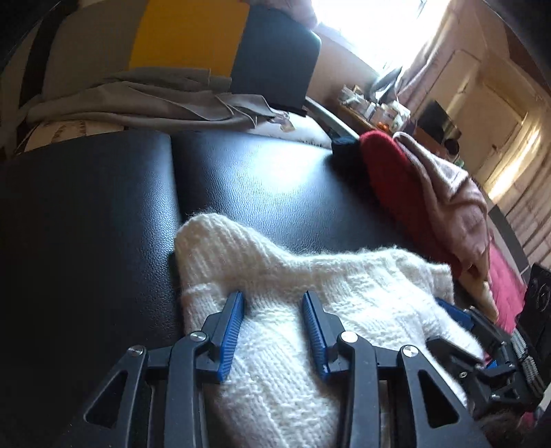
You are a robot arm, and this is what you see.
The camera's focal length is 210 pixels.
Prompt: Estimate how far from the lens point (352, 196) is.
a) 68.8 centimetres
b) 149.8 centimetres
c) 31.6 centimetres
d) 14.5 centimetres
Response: c

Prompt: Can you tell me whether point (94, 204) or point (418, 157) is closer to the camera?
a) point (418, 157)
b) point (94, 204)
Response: b

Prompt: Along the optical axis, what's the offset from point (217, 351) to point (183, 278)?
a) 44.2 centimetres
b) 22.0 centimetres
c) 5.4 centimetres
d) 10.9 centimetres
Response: c

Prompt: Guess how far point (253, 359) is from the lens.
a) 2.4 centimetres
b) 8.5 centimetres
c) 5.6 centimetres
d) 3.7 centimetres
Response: b

